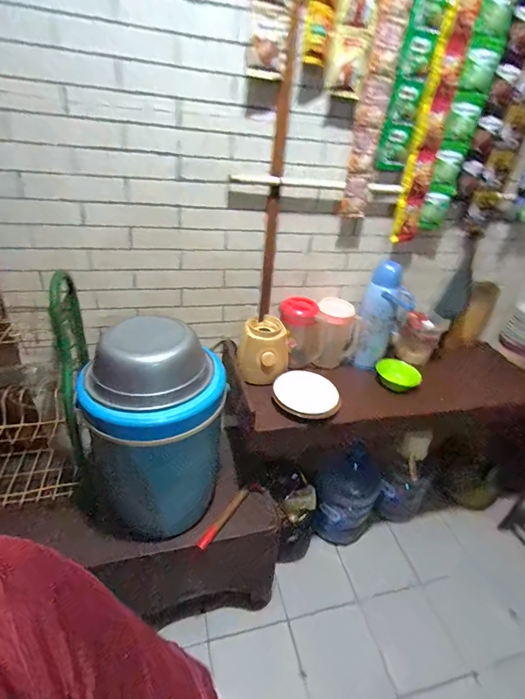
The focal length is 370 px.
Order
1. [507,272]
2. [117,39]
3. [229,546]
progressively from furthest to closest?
1. [507,272]
2. [229,546]
3. [117,39]

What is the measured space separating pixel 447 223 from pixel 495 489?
1288mm

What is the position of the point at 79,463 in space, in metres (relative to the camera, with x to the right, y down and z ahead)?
(-0.575, 0.360, 1.152)

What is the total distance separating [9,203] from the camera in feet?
3.173

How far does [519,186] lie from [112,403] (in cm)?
137.2

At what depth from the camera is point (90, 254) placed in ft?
3.396

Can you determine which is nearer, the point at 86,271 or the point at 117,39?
the point at 117,39

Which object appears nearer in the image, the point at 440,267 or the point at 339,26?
the point at 339,26

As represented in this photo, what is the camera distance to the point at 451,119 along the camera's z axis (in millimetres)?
1004

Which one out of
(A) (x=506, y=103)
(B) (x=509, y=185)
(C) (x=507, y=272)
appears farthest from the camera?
(C) (x=507, y=272)

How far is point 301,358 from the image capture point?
130.5 cm

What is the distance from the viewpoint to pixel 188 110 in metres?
0.850

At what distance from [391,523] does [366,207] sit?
1.467 meters

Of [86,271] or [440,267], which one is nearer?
[86,271]

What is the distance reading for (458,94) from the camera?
97.0 cm

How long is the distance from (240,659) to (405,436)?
99.5 centimetres

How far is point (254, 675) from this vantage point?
3.953 ft

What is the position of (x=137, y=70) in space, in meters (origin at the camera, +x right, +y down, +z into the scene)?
(-0.278, -0.618, 0.810)

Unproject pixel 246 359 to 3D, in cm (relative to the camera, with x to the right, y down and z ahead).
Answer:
(-5.0, 3.1, 116.5)

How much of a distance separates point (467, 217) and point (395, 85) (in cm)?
51.6

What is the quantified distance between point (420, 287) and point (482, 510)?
115.7 centimetres

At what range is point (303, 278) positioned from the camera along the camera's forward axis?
4.073 ft

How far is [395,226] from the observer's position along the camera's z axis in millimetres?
1141
